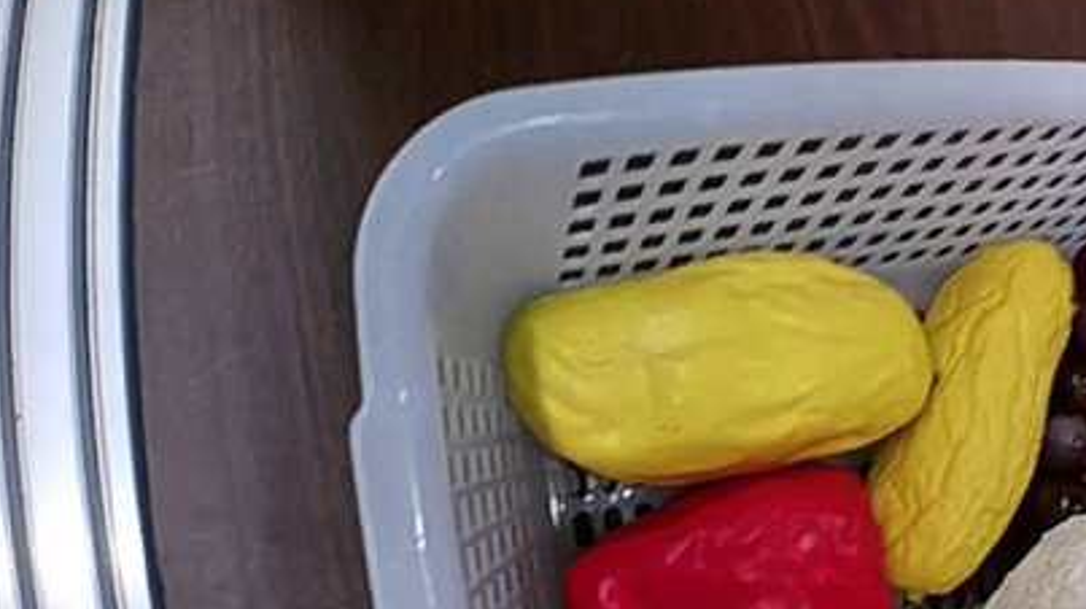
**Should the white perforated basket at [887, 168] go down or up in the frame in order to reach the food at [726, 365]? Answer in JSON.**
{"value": "down"}

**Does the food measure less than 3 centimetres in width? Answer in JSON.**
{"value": false}

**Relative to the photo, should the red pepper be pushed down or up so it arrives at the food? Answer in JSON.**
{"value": "up"}

